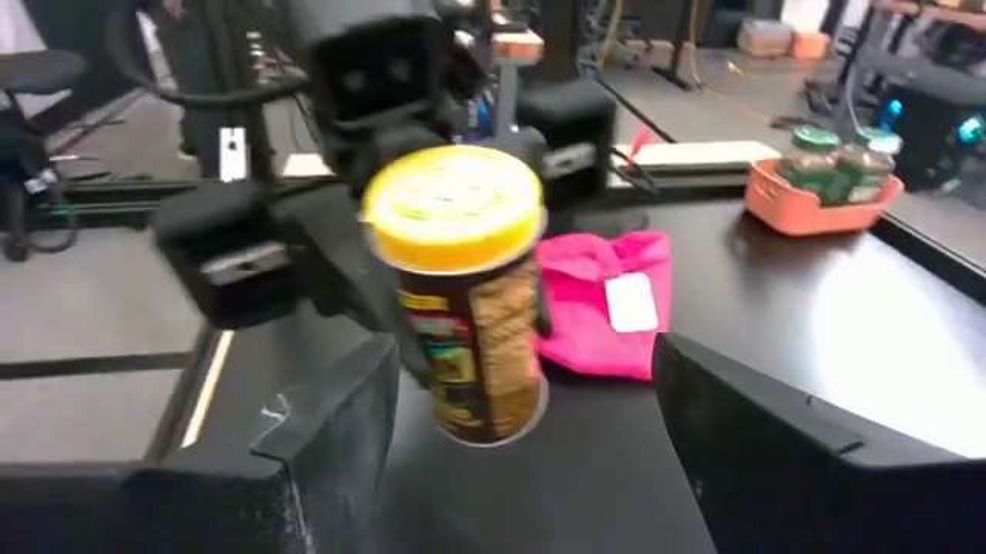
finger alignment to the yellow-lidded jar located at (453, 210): 2.0 centimeters to the left, then 2.5 centimeters up.
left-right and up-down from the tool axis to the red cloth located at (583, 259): 6.8 centimeters to the right, then 8.3 centimeters down.
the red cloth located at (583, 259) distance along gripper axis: 30.9 centimeters.
